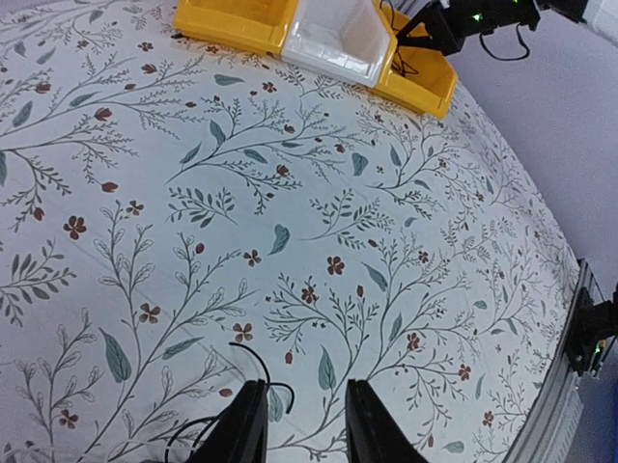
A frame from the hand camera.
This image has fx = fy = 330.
1. Of the two, pixel (x=250, y=272) and pixel (x=314, y=94), which is closest to the camera?
Pixel (x=250, y=272).
2. Of the two, pixel (x=137, y=286) and pixel (x=119, y=432), which is closest to the camera?
Pixel (x=119, y=432).
3. Of the two, pixel (x=48, y=176) and pixel (x=267, y=33), which is closest to the camera?
Pixel (x=48, y=176).
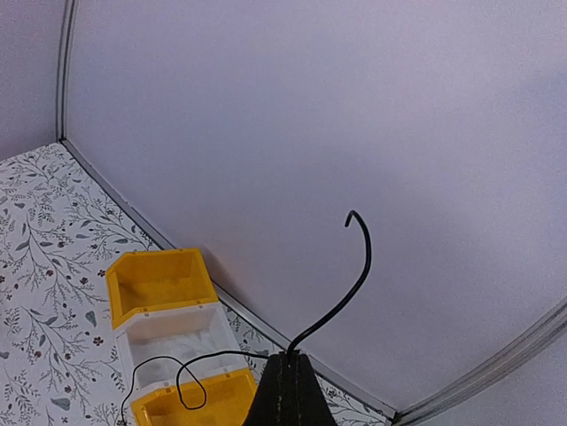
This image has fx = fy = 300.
4. Of the two, pixel (x=315, y=82) and pixel (x=258, y=293), which is closest to the camera?
Pixel (x=315, y=82).
5. Of the two, pixel (x=361, y=61) and pixel (x=152, y=143), which is closest to the camera?
Pixel (x=361, y=61).
6. Of the two, pixel (x=462, y=17) and pixel (x=305, y=183), which is closest to the camera?
Pixel (x=462, y=17).
